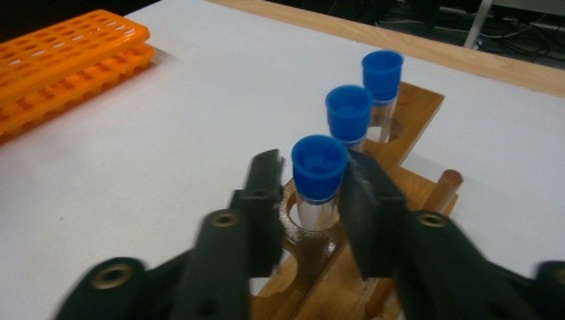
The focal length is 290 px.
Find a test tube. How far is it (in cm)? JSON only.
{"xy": [383, 62], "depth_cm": 11.9}
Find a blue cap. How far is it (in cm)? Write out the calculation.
Position in the image: (320, 156)
Endpoints: (319, 135), (319, 202)
Span in the image = 202 - 135 = 67 px
True span ≈ 1.8 cm
Depth = focal length * true span / span in the image = 290 * 1.8 / 67 = 7.8 cm
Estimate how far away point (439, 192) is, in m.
0.15
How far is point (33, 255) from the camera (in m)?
0.21
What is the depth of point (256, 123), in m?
0.29
